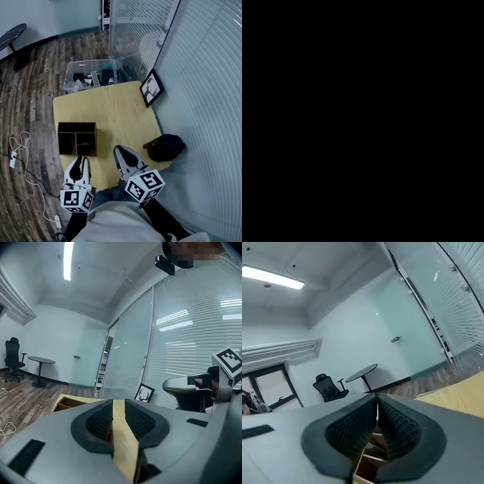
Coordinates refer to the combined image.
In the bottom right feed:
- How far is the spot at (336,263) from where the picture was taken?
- 239.5cm
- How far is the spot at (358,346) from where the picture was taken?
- 296.5cm
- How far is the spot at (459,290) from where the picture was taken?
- 36.1cm
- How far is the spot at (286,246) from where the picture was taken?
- 135.9cm
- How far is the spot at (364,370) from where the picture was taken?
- 261.4cm
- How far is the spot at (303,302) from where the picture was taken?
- 335.2cm
